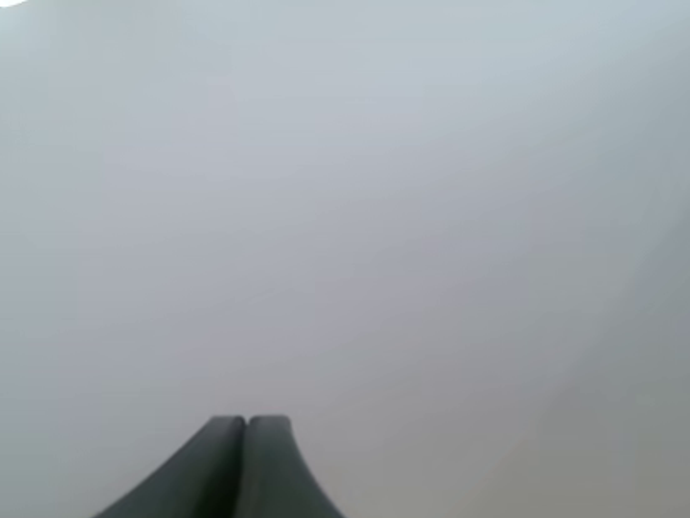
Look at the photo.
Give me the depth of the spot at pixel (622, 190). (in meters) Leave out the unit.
0.455
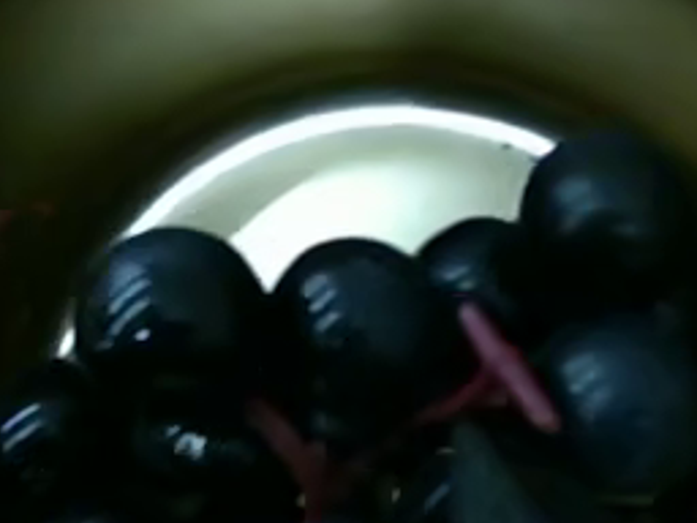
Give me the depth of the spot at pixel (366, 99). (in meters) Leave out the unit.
0.160
